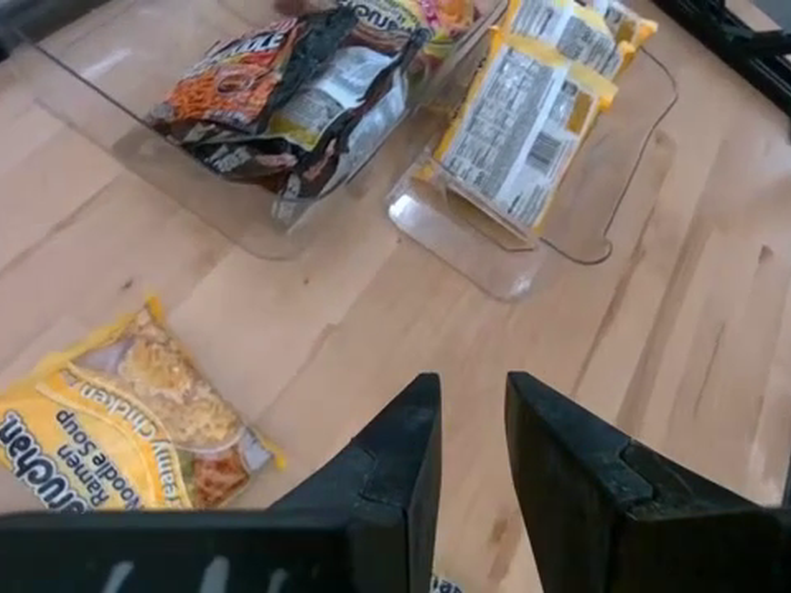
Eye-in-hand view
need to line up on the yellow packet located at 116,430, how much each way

left by 18.4 centimetres / down by 11.0 centimetres

